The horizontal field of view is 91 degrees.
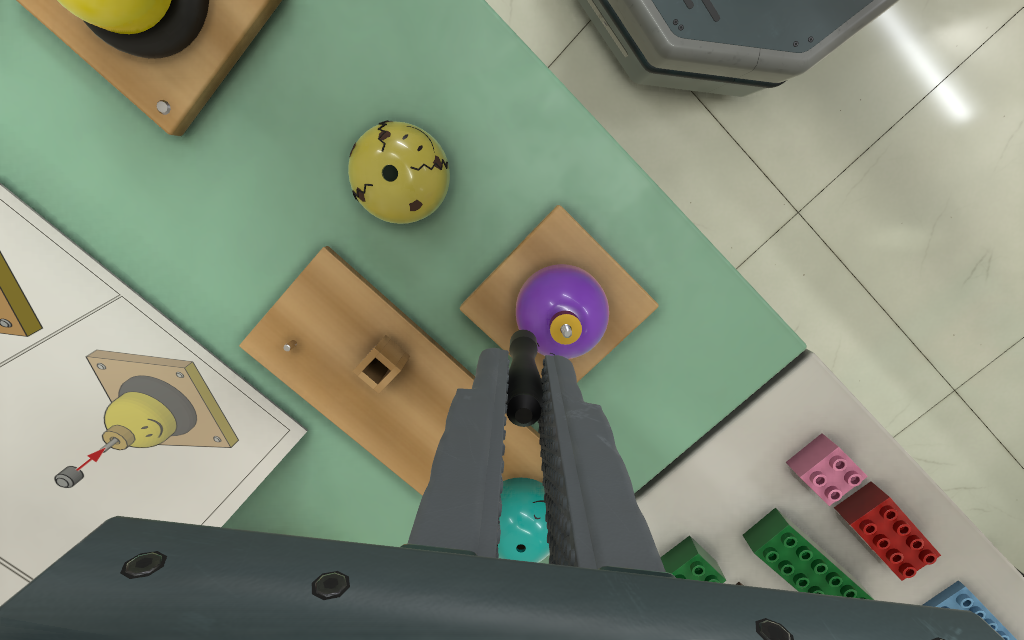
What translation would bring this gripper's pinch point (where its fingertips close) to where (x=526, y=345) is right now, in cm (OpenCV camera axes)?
(0.2, -1.3, 2.8)

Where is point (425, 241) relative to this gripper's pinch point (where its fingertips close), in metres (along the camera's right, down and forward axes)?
(-0.059, -0.074, 0.111)

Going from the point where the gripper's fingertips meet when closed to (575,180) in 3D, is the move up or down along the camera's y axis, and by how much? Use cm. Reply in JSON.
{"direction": "up", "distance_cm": 10.9}

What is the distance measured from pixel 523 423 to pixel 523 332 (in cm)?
7.9

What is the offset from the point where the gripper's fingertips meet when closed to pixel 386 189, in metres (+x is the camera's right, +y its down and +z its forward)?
(-0.074, -0.097, 0.074)

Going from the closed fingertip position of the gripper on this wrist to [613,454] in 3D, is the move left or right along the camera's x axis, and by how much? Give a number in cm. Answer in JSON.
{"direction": "right", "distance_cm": 2.1}

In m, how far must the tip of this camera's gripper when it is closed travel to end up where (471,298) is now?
0.120

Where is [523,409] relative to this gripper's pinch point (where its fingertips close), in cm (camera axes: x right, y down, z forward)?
(-0.1, 0.6, -3.3)

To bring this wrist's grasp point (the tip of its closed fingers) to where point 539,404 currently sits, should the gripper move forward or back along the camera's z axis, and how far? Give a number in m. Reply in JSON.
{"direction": "back", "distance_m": 0.030}

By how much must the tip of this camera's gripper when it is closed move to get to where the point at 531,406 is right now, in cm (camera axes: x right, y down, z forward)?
(0.2, 0.5, -3.2)

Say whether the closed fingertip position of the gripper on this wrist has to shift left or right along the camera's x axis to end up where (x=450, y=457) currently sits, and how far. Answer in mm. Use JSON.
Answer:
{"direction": "left", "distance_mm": 19}

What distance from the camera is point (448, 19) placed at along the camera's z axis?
0.285 metres

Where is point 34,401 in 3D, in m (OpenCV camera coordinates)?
(-0.254, 0.043, 0.269)

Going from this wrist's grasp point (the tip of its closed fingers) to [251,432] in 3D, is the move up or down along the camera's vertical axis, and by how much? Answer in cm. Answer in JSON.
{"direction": "down", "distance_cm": 4.8}

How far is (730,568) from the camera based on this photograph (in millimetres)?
378

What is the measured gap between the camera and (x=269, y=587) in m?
0.064

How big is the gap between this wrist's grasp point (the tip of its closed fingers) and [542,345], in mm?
82

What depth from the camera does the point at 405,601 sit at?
6.4cm
